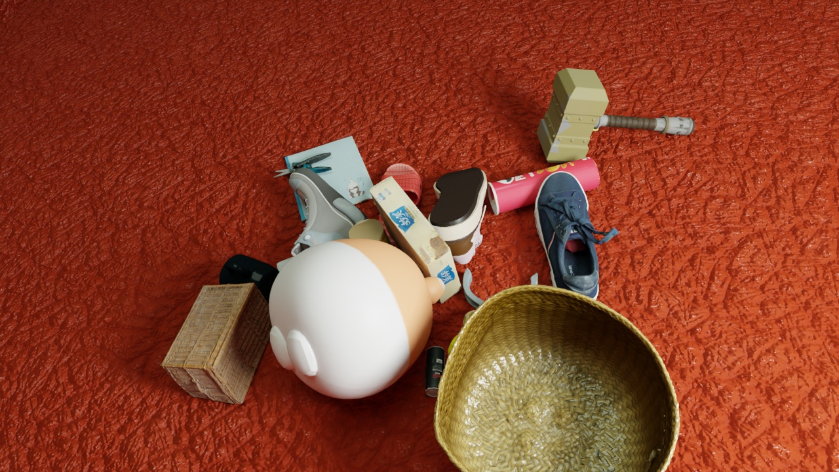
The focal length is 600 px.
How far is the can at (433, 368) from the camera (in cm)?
101.7
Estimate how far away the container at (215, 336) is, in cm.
108.2
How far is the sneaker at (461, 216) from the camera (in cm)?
122.8
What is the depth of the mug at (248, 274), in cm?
117.4
